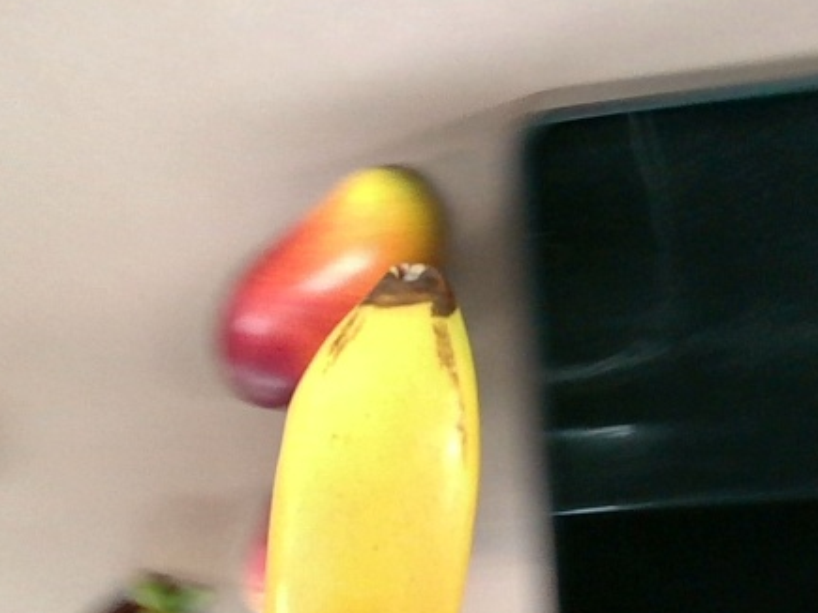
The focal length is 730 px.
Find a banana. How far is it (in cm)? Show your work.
Position in the image: (377, 480)
Endpoints: (268, 549), (465, 570)
Size in pixels = √((465 − 268)² + (570 − 549)²) = 198 px
Actual size ≈ 3.3 cm
Distance = focal length × actual size ÷ size in pixels = 730 × 3.3 ÷ 198 = 12.2 cm
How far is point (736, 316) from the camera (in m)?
0.344
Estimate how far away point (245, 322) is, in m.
0.300
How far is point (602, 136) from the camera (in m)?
0.304
